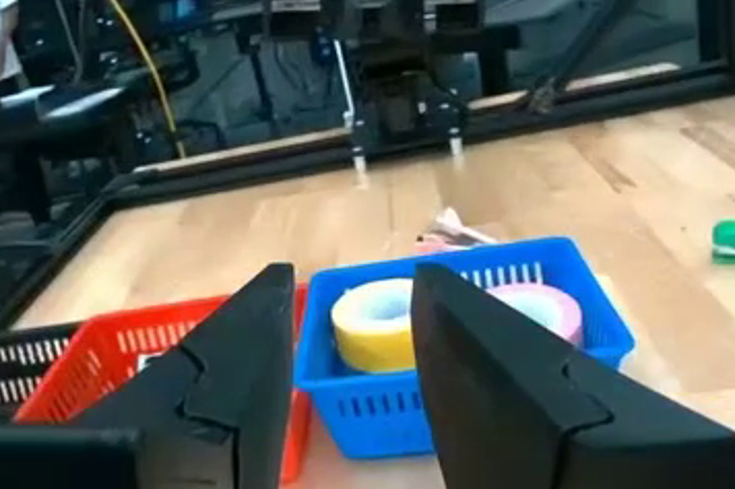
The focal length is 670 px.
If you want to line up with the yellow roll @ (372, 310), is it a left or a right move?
right

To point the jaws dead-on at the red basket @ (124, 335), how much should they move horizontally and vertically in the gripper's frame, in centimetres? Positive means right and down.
[-12, +19]

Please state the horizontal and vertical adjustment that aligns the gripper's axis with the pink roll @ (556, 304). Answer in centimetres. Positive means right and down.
[+12, +12]

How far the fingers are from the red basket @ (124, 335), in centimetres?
35

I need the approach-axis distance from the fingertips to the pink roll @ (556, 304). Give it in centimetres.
20

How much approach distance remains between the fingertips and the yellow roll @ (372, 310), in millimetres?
228

